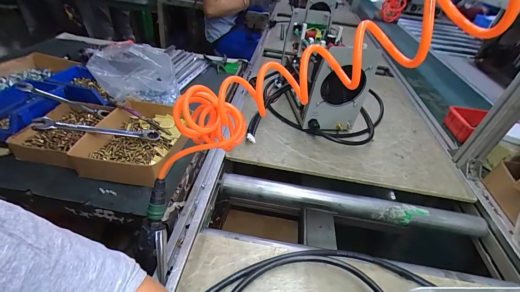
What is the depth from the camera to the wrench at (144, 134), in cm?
52.2
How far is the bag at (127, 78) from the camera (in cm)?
61.1
